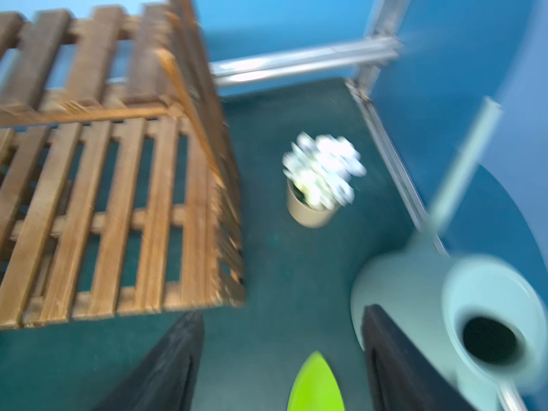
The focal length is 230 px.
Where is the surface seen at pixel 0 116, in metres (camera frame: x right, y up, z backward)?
(-0.180, 0.055, -0.148)

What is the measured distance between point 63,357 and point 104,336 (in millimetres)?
55

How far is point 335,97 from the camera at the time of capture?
1.706ft

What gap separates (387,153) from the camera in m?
0.48

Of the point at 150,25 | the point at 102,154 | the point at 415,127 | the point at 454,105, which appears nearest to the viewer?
the point at 150,25

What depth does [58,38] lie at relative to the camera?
16.4 cm

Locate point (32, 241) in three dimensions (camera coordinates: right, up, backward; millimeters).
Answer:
(-247, -34, -236)

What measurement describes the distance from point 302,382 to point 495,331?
0.734 ft

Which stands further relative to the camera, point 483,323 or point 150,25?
point 483,323

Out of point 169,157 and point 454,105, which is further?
point 454,105

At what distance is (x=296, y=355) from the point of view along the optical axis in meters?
0.34

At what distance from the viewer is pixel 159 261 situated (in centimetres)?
23.5

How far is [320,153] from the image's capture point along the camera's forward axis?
0.925 ft

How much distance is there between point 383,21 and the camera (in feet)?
1.42

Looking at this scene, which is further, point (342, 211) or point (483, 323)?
point (342, 211)

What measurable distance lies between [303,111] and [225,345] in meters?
0.43

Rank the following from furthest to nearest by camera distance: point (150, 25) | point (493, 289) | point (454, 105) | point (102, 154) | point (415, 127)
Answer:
point (415, 127)
point (454, 105)
point (102, 154)
point (493, 289)
point (150, 25)

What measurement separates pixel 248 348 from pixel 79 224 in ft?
0.84

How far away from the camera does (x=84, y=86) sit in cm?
14.5

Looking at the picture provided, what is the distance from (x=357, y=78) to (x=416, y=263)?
1.439 feet

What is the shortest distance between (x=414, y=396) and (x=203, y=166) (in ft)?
0.86

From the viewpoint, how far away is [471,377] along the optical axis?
0.20m

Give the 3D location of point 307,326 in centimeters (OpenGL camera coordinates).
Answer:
(4.8, -16.4, -35.0)
